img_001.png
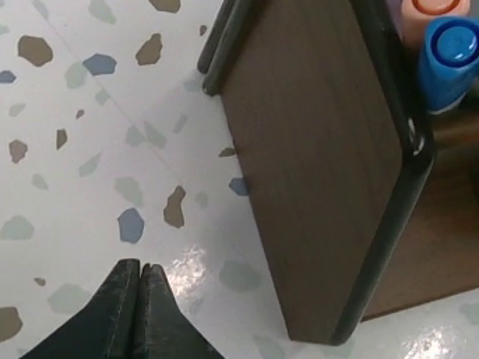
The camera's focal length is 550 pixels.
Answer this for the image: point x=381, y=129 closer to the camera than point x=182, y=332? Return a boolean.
False
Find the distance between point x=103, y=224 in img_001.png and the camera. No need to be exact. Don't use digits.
Two hundred forty millimetres.
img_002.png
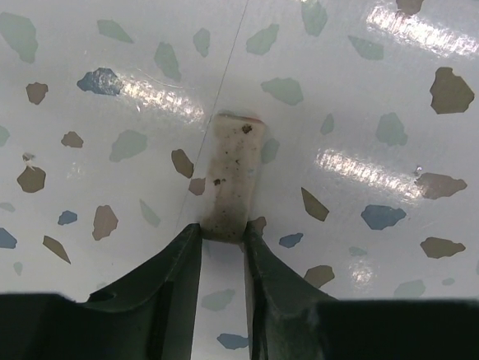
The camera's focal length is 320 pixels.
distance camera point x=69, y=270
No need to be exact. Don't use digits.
One hundred sixty-eight millimetres.
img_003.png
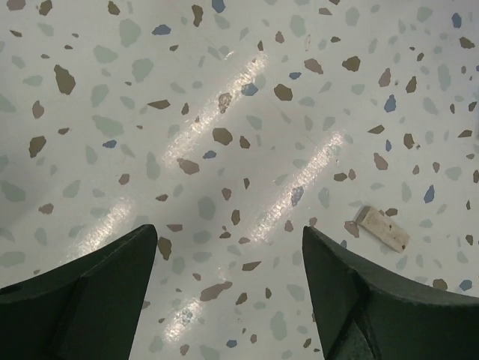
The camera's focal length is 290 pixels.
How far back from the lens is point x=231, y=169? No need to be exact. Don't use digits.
Two hundred sixty-six millimetres.
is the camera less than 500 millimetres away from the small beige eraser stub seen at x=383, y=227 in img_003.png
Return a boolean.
True
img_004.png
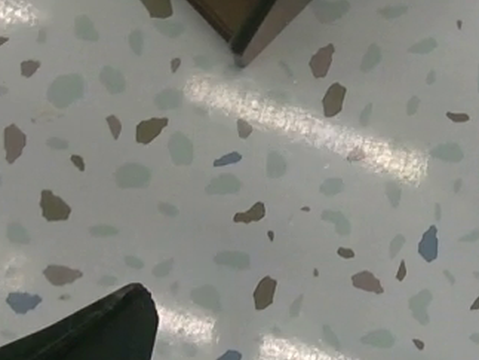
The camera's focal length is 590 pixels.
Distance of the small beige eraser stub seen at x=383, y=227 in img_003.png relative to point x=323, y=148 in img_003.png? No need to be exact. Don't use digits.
Ninety-six millimetres.
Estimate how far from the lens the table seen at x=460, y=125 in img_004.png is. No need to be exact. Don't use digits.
Three hundred thirty-nine millimetres.
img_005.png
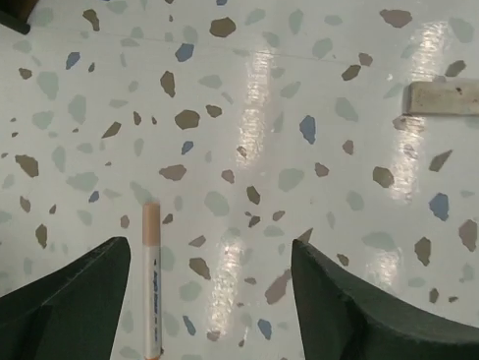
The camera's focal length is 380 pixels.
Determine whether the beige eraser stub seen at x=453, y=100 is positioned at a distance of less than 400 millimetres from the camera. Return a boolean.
True
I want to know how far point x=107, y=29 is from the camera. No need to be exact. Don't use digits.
Two hundred ninety-two millimetres.
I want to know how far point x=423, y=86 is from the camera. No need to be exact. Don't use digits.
Two hundred fifty millimetres.
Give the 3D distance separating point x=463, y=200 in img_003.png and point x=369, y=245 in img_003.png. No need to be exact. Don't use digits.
One hundred twenty-one millimetres.
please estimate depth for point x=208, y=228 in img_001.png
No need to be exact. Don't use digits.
Two hundred fifty millimetres.
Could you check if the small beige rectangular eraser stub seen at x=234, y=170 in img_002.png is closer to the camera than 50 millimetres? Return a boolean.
False
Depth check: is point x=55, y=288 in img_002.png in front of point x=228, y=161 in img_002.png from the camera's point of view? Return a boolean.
False
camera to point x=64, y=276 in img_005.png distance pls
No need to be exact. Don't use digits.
Ninety-nine millimetres.
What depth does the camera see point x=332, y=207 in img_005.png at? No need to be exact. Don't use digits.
Two hundred seventy-two millimetres.
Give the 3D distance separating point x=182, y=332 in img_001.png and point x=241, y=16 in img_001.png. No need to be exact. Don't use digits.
One hundred thirty-nine millimetres.
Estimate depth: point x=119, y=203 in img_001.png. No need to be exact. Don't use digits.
Two hundred forty-five millimetres.
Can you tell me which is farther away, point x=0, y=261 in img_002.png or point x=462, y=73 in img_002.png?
Point x=0, y=261 in img_002.png.
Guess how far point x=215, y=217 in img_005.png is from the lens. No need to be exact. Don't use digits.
Two hundred eighty-five millimetres.
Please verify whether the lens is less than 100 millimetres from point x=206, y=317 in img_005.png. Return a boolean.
False
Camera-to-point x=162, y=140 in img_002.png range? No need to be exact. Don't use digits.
One hundred forty millimetres.
